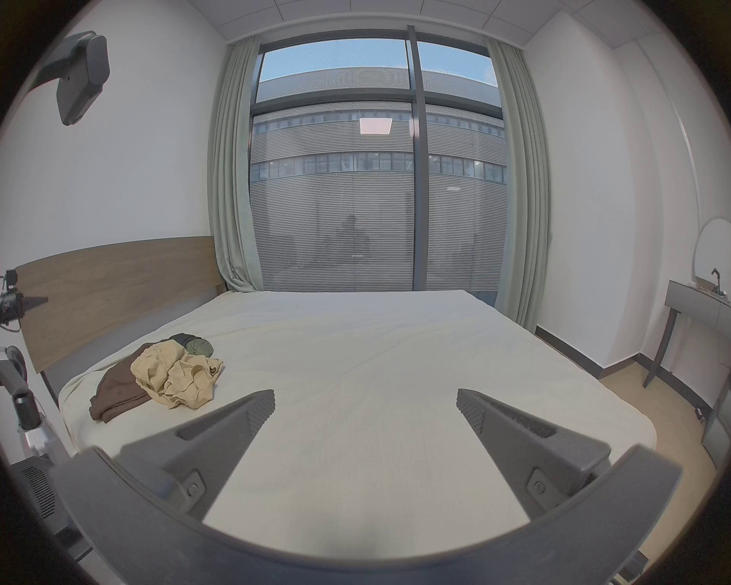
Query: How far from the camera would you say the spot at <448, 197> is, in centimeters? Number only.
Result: 135.1
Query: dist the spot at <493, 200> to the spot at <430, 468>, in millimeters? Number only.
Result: 1775
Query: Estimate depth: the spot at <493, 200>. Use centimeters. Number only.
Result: 133.7
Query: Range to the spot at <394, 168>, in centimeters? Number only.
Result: 139.3
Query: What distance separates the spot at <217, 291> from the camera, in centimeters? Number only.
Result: 135.0
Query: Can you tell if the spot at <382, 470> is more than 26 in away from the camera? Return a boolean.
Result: False
